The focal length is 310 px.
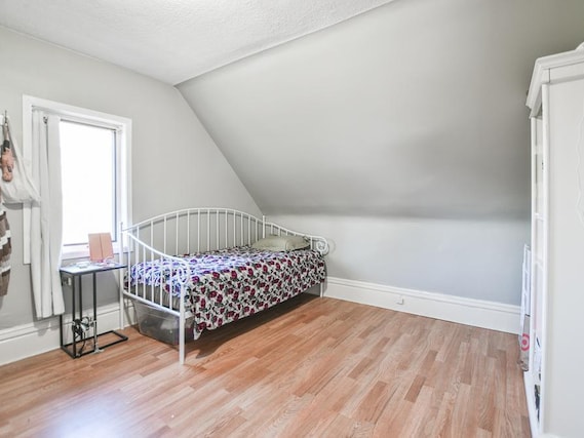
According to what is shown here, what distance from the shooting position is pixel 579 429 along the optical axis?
1.28 metres

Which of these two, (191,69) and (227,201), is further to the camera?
(227,201)

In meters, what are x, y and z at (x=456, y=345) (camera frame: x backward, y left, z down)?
(-2.46, -1.30, 1.00)

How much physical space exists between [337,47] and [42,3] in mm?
1816

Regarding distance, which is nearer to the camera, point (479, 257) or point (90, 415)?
point (90, 415)

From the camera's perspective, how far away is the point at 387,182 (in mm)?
2979

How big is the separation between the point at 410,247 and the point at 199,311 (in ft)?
7.03

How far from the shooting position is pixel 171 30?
2.10 meters

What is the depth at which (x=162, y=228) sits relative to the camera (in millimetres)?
3082

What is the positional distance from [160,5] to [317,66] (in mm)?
1107

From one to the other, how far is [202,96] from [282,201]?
1493 mm

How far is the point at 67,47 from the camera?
2.36 metres

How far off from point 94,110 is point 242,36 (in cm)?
136

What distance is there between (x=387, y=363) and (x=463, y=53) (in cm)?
210

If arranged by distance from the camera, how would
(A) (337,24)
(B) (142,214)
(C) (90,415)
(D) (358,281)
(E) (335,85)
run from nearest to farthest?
(C) (90,415) < (A) (337,24) < (E) (335,85) < (B) (142,214) < (D) (358,281)

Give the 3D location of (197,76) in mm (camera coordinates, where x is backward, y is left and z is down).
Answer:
(-2901, 870, -1317)

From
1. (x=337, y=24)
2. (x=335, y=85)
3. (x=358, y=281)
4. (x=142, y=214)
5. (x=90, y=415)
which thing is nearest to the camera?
(x=90, y=415)

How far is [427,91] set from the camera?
7.30 ft

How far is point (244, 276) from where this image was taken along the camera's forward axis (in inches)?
101

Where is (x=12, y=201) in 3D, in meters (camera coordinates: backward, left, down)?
(-2.12, 1.87, -0.12)

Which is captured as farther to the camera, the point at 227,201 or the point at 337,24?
the point at 227,201

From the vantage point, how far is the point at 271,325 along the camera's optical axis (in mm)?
2868

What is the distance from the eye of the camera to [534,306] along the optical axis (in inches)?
68.5
